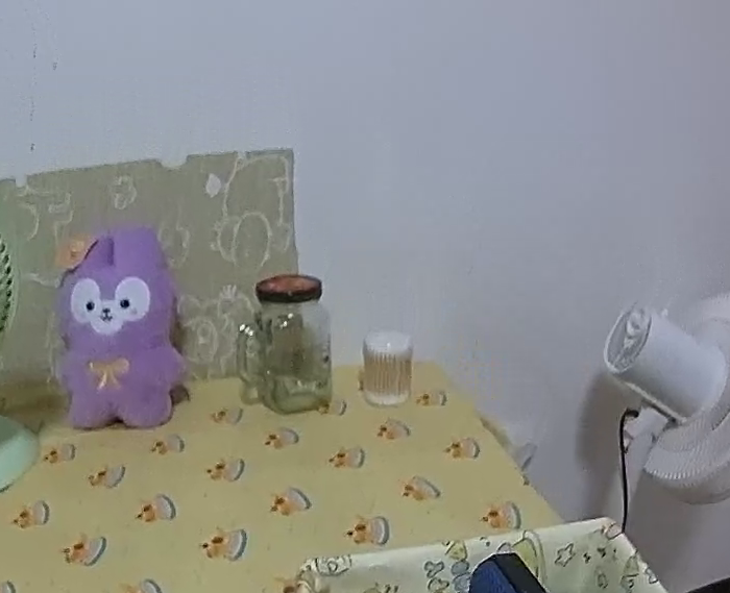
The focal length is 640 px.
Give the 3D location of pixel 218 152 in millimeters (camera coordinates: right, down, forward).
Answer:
(-163, -168, 718)

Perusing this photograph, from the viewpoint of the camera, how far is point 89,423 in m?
0.648

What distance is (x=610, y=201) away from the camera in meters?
0.867

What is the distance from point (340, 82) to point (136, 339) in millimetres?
378

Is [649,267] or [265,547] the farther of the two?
[649,267]

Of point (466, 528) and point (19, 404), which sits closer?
point (466, 528)

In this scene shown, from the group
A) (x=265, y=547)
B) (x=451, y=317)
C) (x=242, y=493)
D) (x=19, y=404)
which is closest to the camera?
(x=265, y=547)

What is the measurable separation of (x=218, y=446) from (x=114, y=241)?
26.2 cm

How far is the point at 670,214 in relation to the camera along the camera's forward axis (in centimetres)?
90.0

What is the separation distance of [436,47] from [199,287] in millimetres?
415

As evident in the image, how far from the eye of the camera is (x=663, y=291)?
93.4 centimetres

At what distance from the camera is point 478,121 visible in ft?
2.585

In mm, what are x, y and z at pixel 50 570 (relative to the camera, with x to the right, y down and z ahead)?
(-239, 213, 423)

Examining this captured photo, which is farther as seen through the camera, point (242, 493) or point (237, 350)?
point (237, 350)

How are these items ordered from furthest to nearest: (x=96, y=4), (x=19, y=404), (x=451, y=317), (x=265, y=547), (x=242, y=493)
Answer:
1. (x=451, y=317)
2. (x=19, y=404)
3. (x=96, y=4)
4. (x=242, y=493)
5. (x=265, y=547)

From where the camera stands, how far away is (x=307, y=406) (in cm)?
70.6

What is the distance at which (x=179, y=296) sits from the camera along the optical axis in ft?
2.458

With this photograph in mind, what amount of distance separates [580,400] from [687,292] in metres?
0.254

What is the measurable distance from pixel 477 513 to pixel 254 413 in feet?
0.941

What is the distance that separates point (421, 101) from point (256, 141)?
0.683 feet

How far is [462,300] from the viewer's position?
846mm

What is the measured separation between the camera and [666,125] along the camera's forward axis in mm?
860

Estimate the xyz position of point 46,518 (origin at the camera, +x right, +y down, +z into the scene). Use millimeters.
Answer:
(-275, 193, 488)
